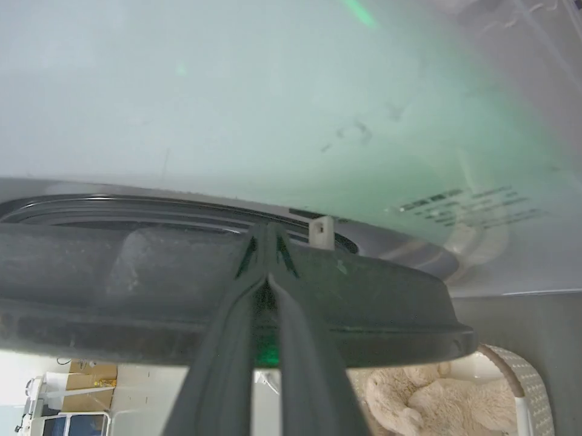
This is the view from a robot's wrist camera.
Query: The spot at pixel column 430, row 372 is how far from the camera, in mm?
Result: Approximately 500 mm.
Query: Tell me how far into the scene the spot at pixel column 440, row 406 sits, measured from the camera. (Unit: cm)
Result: Around 44.9 cm.
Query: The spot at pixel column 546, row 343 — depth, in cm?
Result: 45.0 cm, roughly.
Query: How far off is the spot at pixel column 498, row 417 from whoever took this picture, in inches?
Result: Depth: 16.3 in.
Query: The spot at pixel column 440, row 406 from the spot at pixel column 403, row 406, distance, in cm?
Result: Around 5.4 cm, point to point.
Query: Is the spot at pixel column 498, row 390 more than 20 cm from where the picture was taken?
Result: yes
